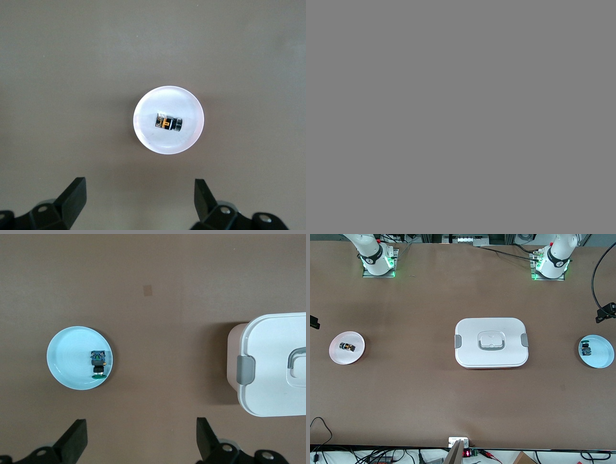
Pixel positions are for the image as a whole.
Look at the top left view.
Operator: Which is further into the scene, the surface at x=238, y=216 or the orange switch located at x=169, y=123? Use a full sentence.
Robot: Between the orange switch located at x=169, y=123 and the surface at x=238, y=216, the one that lies farther from the camera is the orange switch located at x=169, y=123.
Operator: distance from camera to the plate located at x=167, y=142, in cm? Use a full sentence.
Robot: The range from the camera to the plate located at x=167, y=142 is 51.7 cm.
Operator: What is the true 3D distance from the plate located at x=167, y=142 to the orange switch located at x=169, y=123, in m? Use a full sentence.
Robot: The estimated distance from the orange switch located at x=169, y=123 to the plate located at x=167, y=142 is 0.073 m.
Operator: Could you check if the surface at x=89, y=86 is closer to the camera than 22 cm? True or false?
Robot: False.
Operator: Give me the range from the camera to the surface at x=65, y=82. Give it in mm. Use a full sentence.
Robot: The distance from the camera to the surface at x=65, y=82 is 480 mm.
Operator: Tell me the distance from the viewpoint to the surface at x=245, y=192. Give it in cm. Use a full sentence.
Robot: From where the picture was taken, the surface at x=245, y=192 is about 55.2 cm away.
